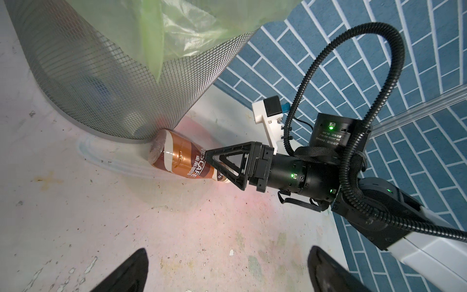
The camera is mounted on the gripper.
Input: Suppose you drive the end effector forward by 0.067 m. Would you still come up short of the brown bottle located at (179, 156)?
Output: Yep.
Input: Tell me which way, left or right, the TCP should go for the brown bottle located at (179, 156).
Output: Left.
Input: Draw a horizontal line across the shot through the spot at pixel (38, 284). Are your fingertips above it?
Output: Yep.
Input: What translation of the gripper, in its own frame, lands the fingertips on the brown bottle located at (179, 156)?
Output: 0.071 m to the left, then 0.021 m down, then 0.166 m forward.
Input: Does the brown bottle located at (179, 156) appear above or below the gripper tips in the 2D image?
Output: Above.
